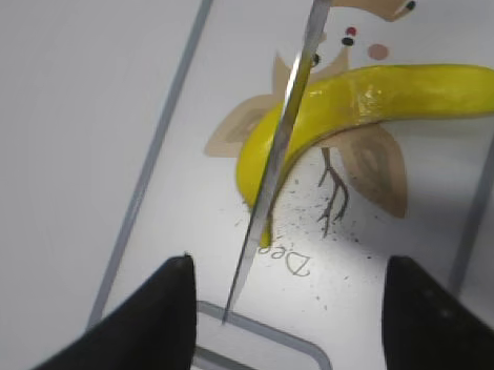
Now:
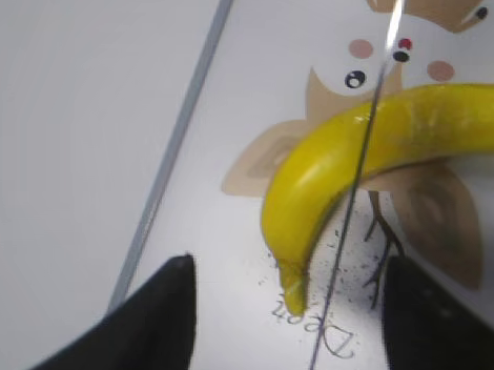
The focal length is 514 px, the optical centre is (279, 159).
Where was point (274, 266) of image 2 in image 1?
[247, 211]
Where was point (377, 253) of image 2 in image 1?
[328, 195]
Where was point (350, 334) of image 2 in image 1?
[307, 258]
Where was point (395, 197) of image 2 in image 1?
[342, 151]
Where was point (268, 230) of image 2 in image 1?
[243, 180]
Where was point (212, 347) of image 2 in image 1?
[200, 274]
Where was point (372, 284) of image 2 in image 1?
[324, 219]
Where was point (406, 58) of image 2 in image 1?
[351, 42]
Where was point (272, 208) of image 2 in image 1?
[246, 162]
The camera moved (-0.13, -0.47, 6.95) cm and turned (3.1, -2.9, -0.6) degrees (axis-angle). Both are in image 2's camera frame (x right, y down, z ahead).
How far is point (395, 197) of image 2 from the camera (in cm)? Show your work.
In image 1: (342, 151)
Lens distortion: small
With the camera's turn undone = (342, 151) rotated by (-3.1, 2.9, 0.6) degrees = (369, 180)
Parallax in x = 369 - 395 = -26 px
Pixels from centre = 369 - 279 = 90 px
Depth = (focal length × move right - pixels from centre × move ahead) / parallax = (514 × (-0.13) - 90 × 6.95) / (-26) = (-66.82 - 625.5) / (-26) = -692.32 / (-26) = 26.6 cm
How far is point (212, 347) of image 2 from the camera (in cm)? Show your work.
In image 1: (200, 274)
Lens distortion: small
With the camera's turn undone = (200, 274) rotated by (-3.1, 2.9, 0.6) degrees = (224, 302)
Parallax in y = 302 - 347 = -45 px
Pixels from centre = 302 - 159 = 143 px
Depth = (focal length × move down - pixels from centre × move ahead) / parallax = (514 × (-0.47) - 143 × 6.95) / (-45) = (-241.58 - 993.85) / (-45) = -1235.43 / (-45) = 27.5 cm
